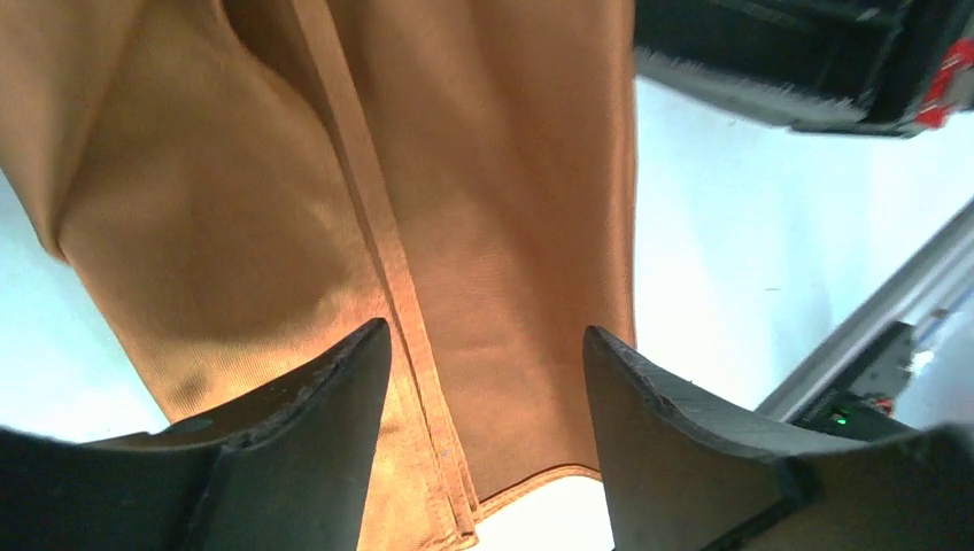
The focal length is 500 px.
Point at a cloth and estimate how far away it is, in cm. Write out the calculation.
Location: (299, 167)
Opposite edges: (79, 275), (629, 275)
Size in pixels = 629 - 79 = 550 px
Real size ~ 17.6 cm
Distance from the camera = focal length * real size / size in pixels = 500 * 17.6 / 550 = 16.0 cm
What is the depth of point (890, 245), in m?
0.34
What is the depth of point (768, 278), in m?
0.28
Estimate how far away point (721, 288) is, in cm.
26.5
